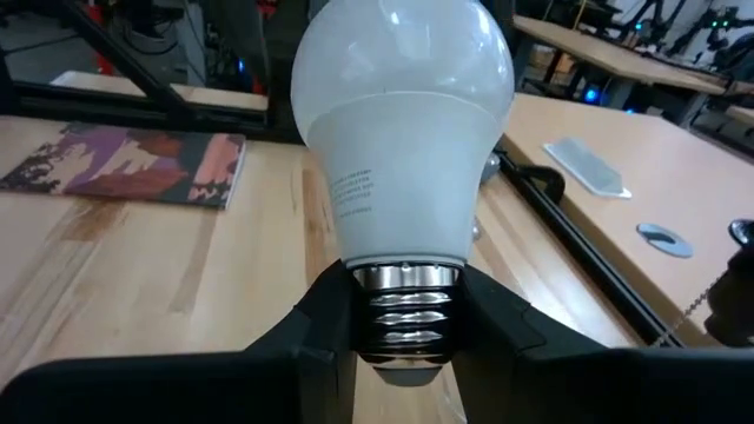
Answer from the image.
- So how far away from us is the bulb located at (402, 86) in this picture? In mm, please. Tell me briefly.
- I'd estimate 88 mm.
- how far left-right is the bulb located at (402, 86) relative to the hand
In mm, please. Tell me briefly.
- It's 5 mm to the left.
